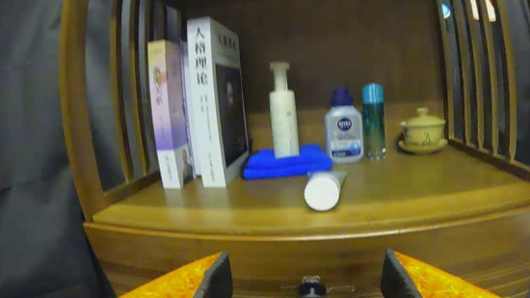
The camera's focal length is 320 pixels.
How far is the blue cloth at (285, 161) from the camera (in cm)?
48.4
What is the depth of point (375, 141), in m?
0.52
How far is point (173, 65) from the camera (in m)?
0.42
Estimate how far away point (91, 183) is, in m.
0.31
